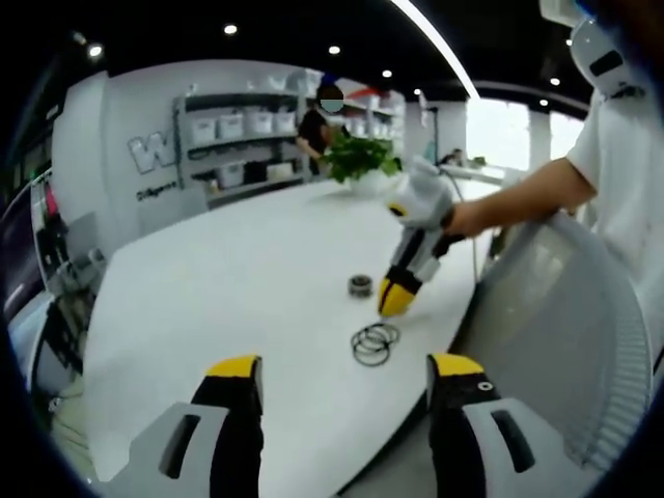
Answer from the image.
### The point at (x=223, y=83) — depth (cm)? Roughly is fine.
Around 189 cm.

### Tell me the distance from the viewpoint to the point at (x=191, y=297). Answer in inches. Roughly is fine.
Its depth is about 14 in.

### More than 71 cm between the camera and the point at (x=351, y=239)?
no

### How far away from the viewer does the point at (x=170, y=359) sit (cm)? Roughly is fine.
I'd estimate 22 cm.

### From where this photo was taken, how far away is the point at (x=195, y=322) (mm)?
Somewhere near 295 mm.

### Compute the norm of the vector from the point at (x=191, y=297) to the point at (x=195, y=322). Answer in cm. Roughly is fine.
Roughly 9 cm in a straight line.

